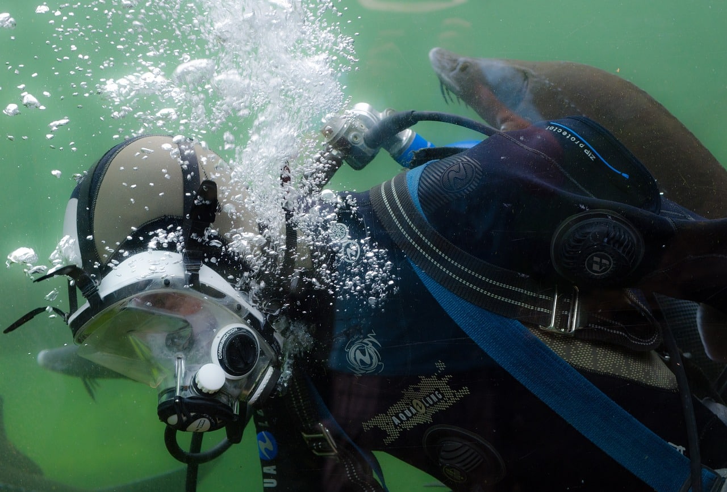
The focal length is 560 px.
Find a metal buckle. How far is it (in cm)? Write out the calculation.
Location: (571, 314)
Edge pixels: (558, 332), (576, 286)
Span in the image = √((576 − 558)² + (332 − 286)²) = 49 px
Physical span ≈ 5.3 cm
Distance = focal length × physical span ÷ span in the image = 560 × 5.3 ÷ 49 = 60.6 cm
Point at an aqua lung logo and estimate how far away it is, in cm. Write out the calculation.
Location: (417, 406)
Edge pixels: (364, 430), (465, 386)
Span in the image = √((465 − 364)² + (430 − 386)²) = 110 px
Physical span ≈ 13.4 cm
Distance = focal length × physical span ÷ span in the image = 560 × 13.4 ÷ 110 = 68.2 cm
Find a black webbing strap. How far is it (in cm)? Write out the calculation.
Location: (471, 267)
Edge pixels: (371, 199), (573, 330)
Span in the image = √((573 − 371)² + (330 − 199)²) = 241 px
Physical span ≈ 27.0 cm
Distance = focal length × physical span ÷ span in the image = 560 × 27.0 ÷ 241 = 62.7 cm
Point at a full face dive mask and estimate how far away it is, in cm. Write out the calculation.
Location: (168, 286)
Edge pixels: (119, 147), (221, 449)
Span in the image = √((221 − 119)² + (449 − 147)²) = 319 px
Physical span ≈ 36.4 cm
Distance = focal length × physical span ÷ span in the image = 560 × 36.4 ÷ 319 = 63.9 cm
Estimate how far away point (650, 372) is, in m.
0.622
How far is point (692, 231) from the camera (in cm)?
57.8
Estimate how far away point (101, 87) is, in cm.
95.4
